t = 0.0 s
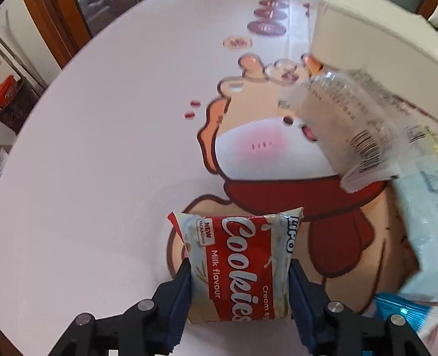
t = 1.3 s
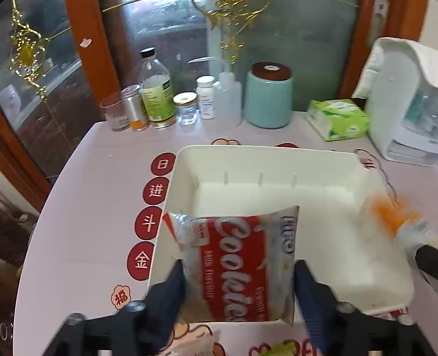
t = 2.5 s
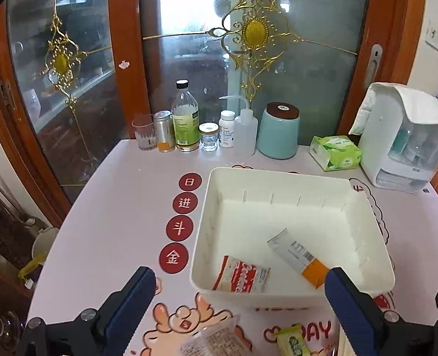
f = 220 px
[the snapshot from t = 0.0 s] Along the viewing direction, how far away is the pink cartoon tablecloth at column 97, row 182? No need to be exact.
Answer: about 16 centimetres
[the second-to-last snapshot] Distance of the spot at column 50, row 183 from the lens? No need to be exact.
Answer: about 91 centimetres
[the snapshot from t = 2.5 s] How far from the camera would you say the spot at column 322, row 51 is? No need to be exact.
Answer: about 49 centimetres
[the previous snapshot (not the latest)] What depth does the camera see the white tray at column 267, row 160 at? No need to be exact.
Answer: about 34 centimetres
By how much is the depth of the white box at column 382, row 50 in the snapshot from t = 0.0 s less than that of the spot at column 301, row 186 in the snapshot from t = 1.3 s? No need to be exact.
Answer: 22 centimetres
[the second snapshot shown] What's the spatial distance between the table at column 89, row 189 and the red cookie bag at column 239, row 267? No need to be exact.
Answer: about 43 centimetres
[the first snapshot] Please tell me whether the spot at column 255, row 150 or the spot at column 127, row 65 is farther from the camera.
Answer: the spot at column 127, row 65
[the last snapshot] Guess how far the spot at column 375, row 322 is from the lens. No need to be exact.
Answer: about 5 centimetres
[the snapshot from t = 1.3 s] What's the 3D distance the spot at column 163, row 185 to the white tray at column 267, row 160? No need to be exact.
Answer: about 20 centimetres
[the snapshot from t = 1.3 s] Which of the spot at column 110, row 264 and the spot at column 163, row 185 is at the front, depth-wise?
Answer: the spot at column 110, row 264
